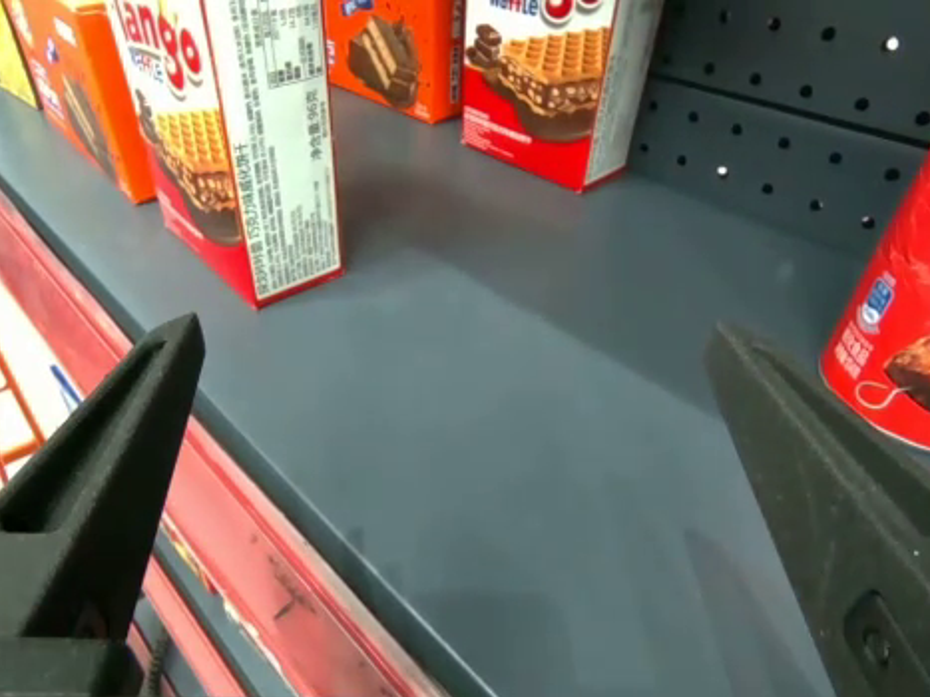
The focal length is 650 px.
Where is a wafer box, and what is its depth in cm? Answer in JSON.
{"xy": [558, 52], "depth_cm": 35.0}
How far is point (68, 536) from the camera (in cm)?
7.6
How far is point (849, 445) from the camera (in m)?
0.093
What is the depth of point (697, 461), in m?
0.223
